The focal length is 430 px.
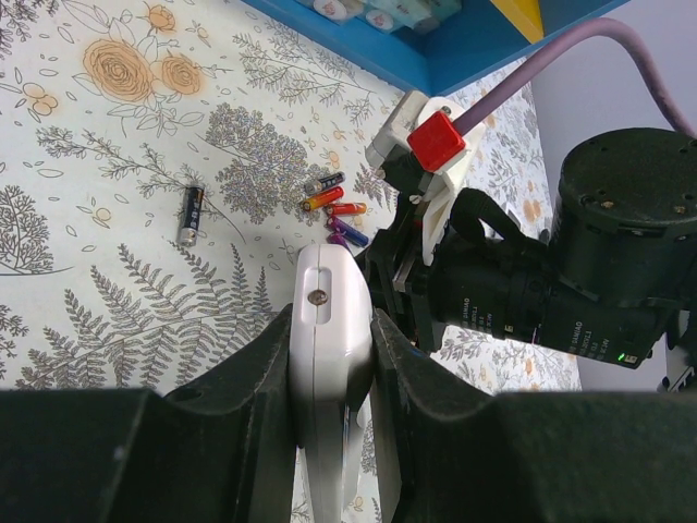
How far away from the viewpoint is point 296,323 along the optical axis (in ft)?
0.342

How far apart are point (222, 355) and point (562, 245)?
0.204 metres

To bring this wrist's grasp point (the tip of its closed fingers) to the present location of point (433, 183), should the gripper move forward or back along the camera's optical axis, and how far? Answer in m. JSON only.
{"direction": "forward", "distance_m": 0.045}

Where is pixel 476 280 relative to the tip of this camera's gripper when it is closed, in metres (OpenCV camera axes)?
(0.075, -0.010, 0.083)

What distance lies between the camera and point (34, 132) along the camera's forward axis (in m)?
0.221

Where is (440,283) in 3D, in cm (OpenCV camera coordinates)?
(5.6, 1.0, 23.9)

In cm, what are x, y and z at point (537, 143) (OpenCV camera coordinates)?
(36.2, -22.4, 77.7)

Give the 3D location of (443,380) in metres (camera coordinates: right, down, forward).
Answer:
(0.020, 0.023, 0.083)

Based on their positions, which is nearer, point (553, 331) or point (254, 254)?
point (553, 331)

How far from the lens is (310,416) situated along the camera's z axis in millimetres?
104

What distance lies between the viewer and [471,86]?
0.616 m

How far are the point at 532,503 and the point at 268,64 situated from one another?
0.369 m

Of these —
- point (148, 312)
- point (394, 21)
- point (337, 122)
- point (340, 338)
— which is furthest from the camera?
point (394, 21)

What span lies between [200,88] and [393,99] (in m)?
0.236

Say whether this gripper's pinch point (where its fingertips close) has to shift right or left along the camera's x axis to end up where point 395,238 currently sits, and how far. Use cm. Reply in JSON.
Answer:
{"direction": "right", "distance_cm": 3.1}

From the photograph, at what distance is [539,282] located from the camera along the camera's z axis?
219mm

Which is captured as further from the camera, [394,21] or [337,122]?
[394,21]

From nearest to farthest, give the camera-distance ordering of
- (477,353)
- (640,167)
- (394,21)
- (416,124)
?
(640,167) → (416,124) → (394,21) → (477,353)

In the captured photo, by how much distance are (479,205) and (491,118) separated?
501 mm

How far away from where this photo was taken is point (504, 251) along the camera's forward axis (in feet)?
0.758

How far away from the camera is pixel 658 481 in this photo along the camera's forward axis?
1.18 inches

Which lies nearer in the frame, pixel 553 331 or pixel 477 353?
pixel 553 331

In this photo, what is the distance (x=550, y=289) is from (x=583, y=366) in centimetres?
64.4

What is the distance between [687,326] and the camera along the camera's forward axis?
0.632 ft

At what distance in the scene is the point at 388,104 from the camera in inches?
17.96

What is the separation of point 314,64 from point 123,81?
0.179 m

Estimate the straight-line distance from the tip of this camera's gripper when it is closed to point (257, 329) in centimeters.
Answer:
15.8
